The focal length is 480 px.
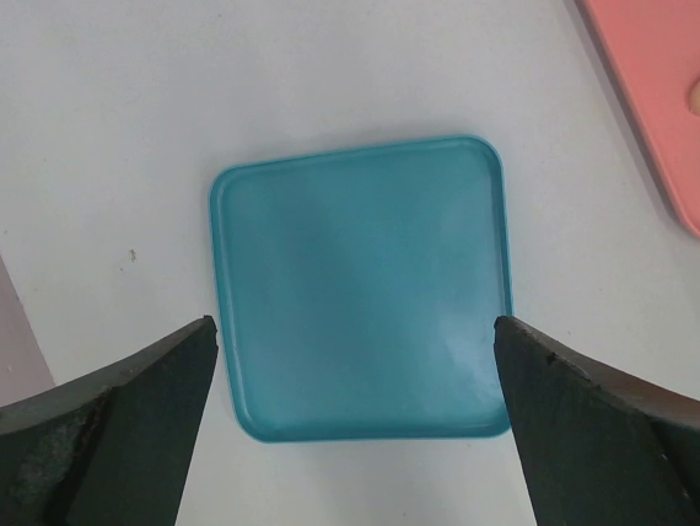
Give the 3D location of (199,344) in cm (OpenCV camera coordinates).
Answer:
(-4.2, 2.3, 13.5)

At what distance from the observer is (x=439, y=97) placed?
28.8 cm

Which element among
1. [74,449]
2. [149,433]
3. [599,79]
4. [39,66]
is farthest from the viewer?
[39,66]

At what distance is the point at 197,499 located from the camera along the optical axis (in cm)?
34.6

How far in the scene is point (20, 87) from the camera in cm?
33.5

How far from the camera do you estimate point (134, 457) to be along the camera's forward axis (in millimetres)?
96

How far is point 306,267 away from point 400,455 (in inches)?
5.48

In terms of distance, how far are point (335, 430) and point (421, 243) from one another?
137 mm

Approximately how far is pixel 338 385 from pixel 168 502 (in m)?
0.21

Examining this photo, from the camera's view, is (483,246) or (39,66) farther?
(39,66)

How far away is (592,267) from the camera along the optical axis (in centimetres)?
28.2

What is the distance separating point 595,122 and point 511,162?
0.169 feet

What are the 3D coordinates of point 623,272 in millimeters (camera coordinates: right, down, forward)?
(162, 5, 279)

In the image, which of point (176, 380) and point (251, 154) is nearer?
point (176, 380)

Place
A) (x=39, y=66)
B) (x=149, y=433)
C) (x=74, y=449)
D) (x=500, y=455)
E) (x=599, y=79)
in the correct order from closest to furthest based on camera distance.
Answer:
(x=74, y=449) < (x=149, y=433) < (x=599, y=79) < (x=500, y=455) < (x=39, y=66)

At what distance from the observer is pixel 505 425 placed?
29.8cm

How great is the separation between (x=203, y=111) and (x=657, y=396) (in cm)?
30.2

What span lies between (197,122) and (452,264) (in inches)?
7.45

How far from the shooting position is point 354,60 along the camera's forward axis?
0.29 meters

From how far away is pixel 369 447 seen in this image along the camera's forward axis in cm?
31.9

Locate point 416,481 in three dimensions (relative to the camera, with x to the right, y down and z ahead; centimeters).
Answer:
(4.5, 14.5, 31.6)

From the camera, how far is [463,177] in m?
0.29

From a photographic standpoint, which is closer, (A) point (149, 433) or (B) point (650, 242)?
(A) point (149, 433)
